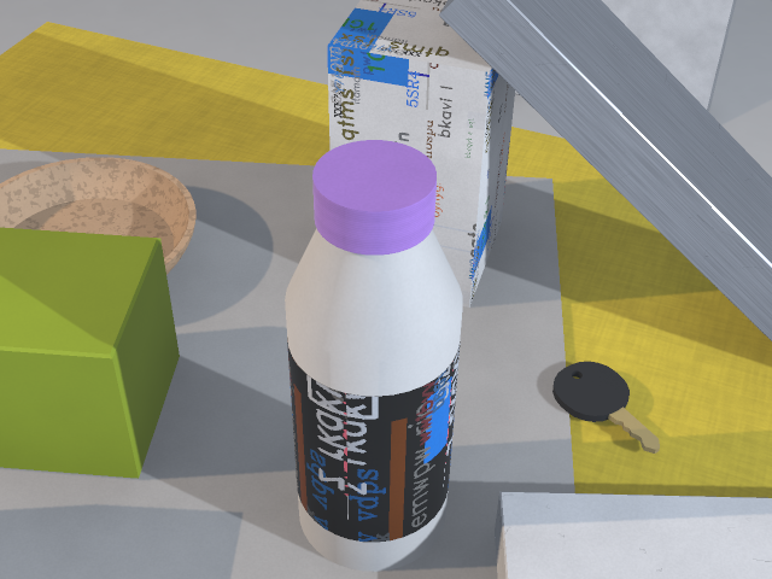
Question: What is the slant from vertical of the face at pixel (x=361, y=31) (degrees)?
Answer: 90

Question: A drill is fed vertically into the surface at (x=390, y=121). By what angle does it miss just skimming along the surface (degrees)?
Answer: 0

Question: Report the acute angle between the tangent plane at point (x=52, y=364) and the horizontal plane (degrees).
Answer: 90

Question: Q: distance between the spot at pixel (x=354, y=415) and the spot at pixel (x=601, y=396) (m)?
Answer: 0.129

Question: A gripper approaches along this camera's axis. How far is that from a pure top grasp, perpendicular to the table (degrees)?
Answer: 49

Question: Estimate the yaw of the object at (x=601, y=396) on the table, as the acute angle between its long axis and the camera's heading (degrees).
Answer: 35

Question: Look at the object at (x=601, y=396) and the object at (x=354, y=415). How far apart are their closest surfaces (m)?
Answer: 0.056

